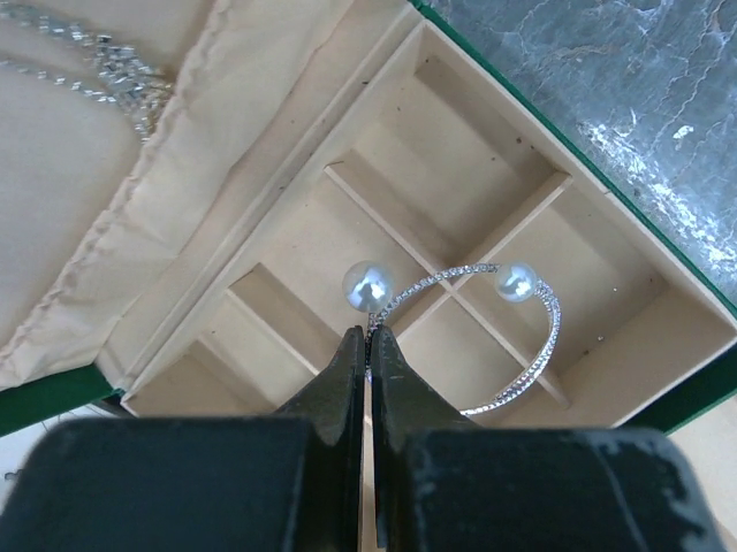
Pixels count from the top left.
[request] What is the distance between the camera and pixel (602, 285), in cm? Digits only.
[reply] 22.3
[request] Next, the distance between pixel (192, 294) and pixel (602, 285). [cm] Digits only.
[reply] 19.6
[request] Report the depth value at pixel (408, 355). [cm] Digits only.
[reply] 25.3
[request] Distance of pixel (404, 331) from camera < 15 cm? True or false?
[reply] false
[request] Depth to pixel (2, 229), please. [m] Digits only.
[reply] 0.129
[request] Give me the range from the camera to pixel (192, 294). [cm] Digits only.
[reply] 20.3
